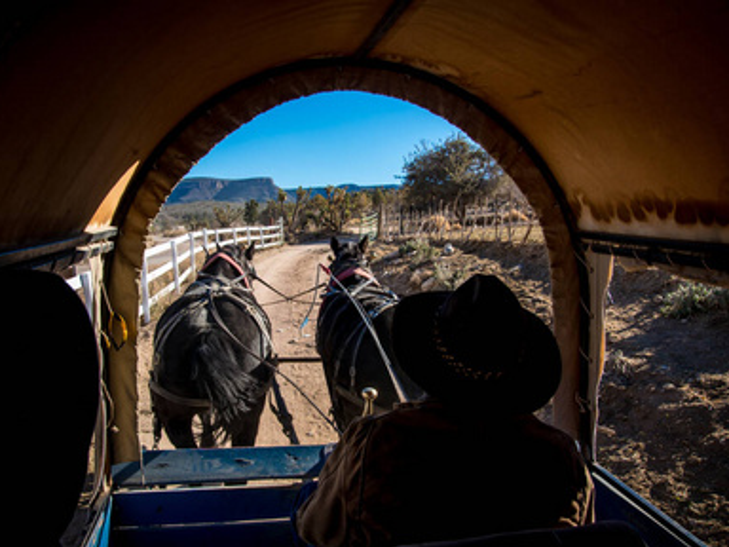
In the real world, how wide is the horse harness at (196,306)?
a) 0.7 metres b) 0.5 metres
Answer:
a
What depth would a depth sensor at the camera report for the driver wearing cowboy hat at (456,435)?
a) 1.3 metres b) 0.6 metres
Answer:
a
